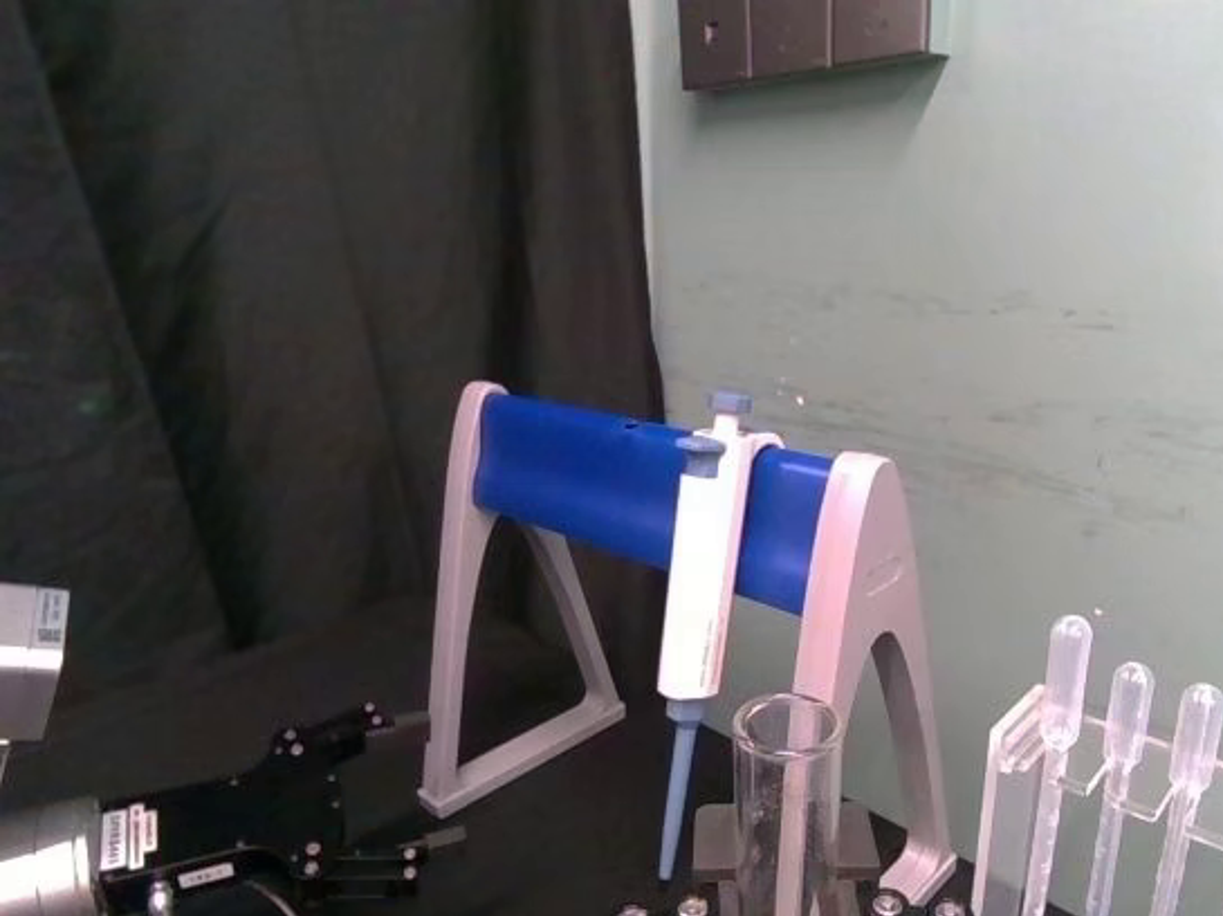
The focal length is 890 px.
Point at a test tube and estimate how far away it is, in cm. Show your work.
Position in the image: (786, 735)
Edge pixels: (739, 853), (835, 853)
Size in pixels = 835 - 739 = 96 px
True size ≈ 1.5 cm
Depth = focal length × true size / size in pixels = 890 × 1.5 / 96 = 13.9 cm
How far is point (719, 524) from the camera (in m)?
0.38
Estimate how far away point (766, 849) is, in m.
0.14
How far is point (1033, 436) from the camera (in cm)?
72.7
